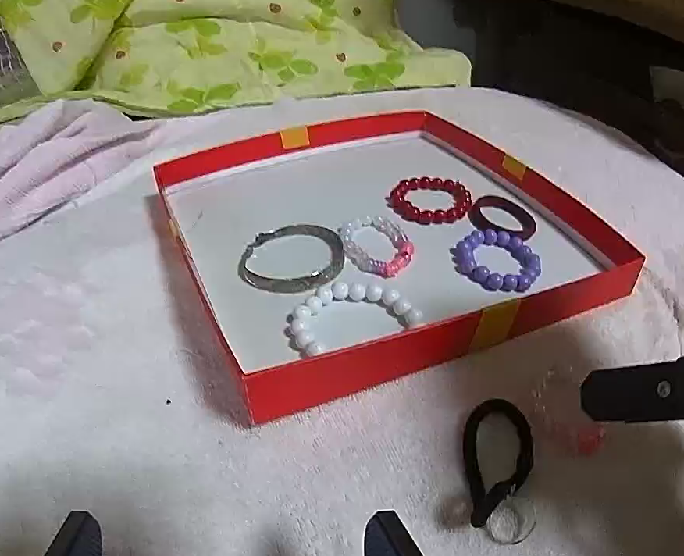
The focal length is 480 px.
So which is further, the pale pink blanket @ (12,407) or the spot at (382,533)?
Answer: The pale pink blanket @ (12,407).
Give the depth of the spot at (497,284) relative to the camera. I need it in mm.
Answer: 271 millimeters.
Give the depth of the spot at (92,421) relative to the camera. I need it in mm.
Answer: 201 millimeters.
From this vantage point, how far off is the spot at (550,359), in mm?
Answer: 234 millimeters.
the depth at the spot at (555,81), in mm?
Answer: 1003 millimeters.
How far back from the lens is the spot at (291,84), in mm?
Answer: 675 millimeters.
